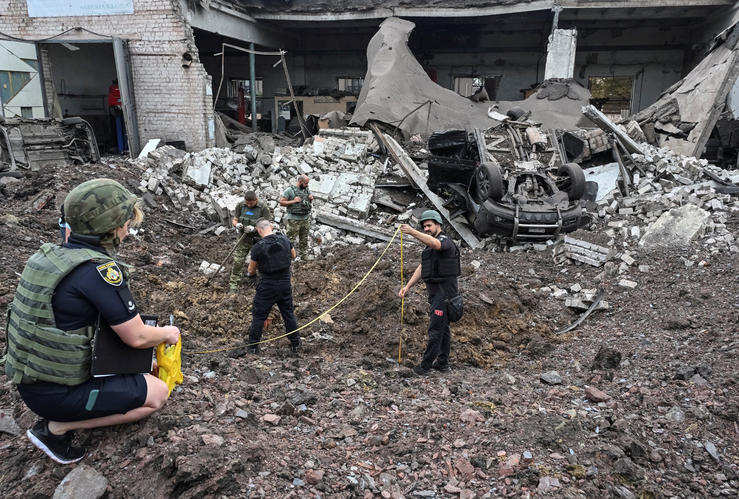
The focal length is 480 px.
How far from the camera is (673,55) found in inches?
698

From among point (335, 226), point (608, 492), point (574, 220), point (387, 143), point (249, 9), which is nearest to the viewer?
point (608, 492)

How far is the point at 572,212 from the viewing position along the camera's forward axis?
807 centimetres

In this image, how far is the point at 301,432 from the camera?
3223 mm

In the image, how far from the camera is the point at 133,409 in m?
2.62

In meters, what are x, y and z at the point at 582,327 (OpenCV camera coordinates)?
(2.61, 0.95, 5.86)

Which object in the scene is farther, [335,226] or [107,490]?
[335,226]

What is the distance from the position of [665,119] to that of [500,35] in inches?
345

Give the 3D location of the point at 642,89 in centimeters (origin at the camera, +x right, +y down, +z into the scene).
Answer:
(1049, -614, 1838)

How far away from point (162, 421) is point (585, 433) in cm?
268

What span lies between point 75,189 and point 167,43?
1206cm

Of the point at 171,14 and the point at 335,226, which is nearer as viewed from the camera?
the point at 335,226

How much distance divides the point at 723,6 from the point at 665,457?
56.6 feet

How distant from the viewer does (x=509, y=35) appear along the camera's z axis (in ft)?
61.4

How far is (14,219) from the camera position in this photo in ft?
25.7

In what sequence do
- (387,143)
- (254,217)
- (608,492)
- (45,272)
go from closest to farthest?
(45,272), (608,492), (254,217), (387,143)

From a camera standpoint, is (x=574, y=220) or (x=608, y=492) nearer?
(x=608, y=492)

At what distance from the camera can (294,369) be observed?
14.4ft

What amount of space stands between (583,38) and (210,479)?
20.2 m

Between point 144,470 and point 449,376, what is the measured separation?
9.14ft

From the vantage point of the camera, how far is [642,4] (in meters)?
14.8

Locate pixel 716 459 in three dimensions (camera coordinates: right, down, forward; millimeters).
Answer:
(2122, 1281, 2926)

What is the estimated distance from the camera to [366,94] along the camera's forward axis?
1366 centimetres
